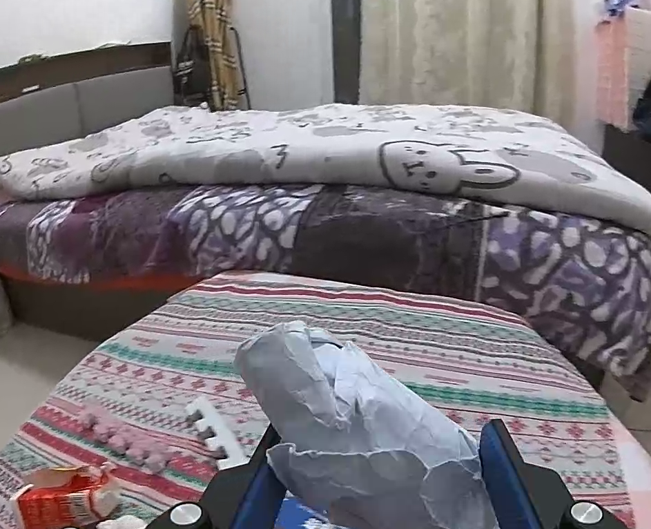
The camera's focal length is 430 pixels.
The surface at <609, 505> and the surface at <555, 34>: which one is nearer to the camera?
(A) the surface at <555, 34>
(B) the surface at <609, 505>
B
Estimate how far from the lens the surface at <286, 47> is.
(A) 1.25m
(B) 2.60m
B
how far away is the surface at <105, 17> from the camera in this shot
(A) 3.79m
(B) 16.95m
(C) 1.80m
(D) 8.02m
C
Which one's further back, the surface at <268, 7> or the surface at <165, 337>?
(A) the surface at <268, 7>
(B) the surface at <165, 337>
A
What distance is the surface at <384, 57> from the camera at?
(A) 5.66m
(B) 2.36m
(C) 8.77m
(D) 3.65m
B
Can you measure the surface at <286, 47> to the surface at <384, 57>?
(A) 0.68m
(B) 1.86m
(C) 1.13m
A
how far the surface at <105, 17> from the surface at <268, 7>
(A) 0.68m
(B) 0.41m
(C) 1.11m
C
